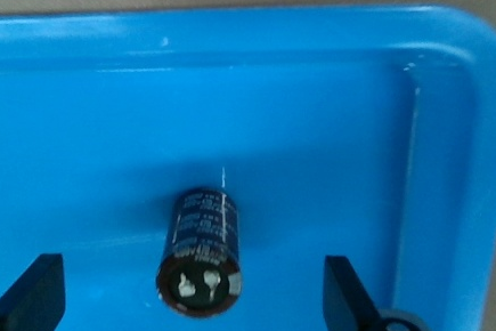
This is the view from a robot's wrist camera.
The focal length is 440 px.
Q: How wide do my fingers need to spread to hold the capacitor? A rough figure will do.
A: about 1 inch
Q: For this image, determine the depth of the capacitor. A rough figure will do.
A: about 6 inches
